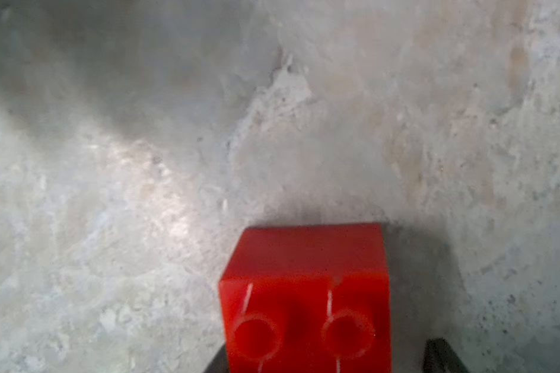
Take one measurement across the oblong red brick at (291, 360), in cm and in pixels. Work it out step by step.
Physical span ≈ 3.1 cm
Endpoints: (228, 362), (391, 358)
Apparent span = √((391 − 228)² + (362 − 358)²) = 163 px
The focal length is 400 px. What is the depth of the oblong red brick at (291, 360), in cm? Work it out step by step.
Distance from the camera = focal length × physical span / apparent span = 400 × 3.1 / 163 = 7.6 cm
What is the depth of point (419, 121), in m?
0.086
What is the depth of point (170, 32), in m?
0.085
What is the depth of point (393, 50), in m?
0.083
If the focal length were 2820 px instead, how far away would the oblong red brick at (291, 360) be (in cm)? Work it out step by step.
Distance from the camera = focal length × physical span / apparent span = 2820 × 3.1 / 163 = 53.6 cm
